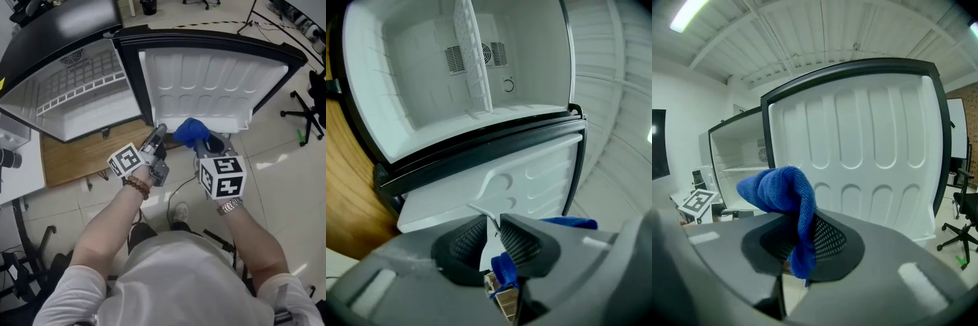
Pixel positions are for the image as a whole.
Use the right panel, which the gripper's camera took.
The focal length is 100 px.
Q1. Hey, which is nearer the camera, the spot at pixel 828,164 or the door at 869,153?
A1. the door at 869,153

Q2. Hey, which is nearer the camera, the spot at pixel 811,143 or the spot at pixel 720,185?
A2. the spot at pixel 811,143

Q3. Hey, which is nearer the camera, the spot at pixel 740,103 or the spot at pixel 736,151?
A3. the spot at pixel 736,151

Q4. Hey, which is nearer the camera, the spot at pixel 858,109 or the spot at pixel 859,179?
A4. the spot at pixel 858,109

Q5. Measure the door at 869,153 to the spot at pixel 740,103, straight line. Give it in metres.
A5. 2.697 m

